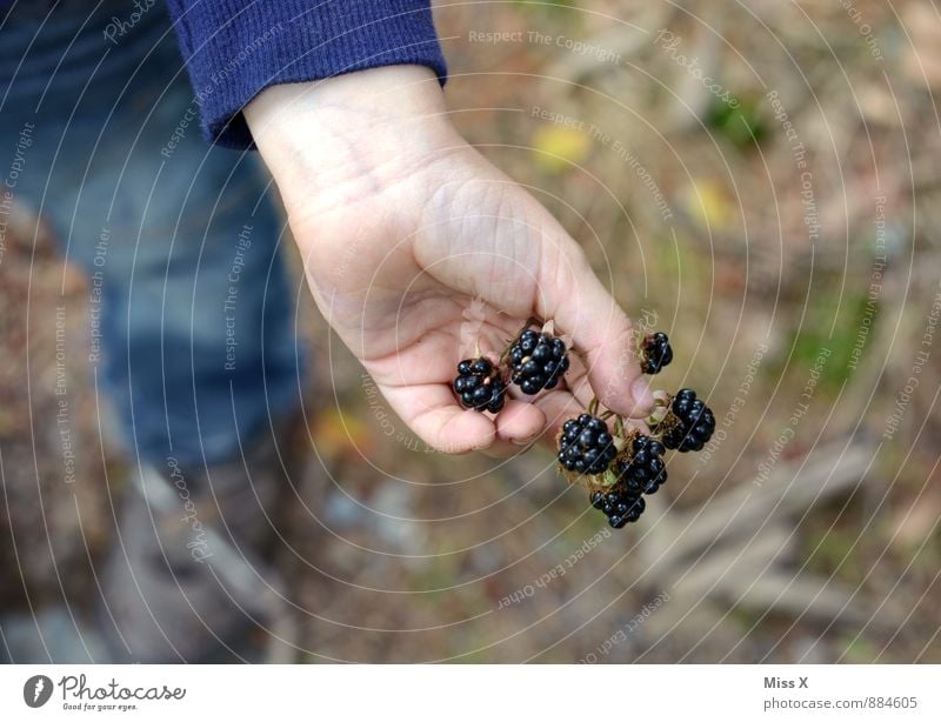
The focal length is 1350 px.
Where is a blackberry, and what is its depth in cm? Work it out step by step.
Position in the image: (538, 361)
Edges: (531, 394), (542, 333)
Size in pixels = √((542 - 531)² + (394 - 333)²) = 62 px
Physical size ≈ 1.9 cm
Distance = focal length × physical size / size in pixels = 1350 × 1.9 / 62 = 41.4 cm
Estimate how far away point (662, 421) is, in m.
0.420
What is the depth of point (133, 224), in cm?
55.3
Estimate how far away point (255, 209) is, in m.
0.566
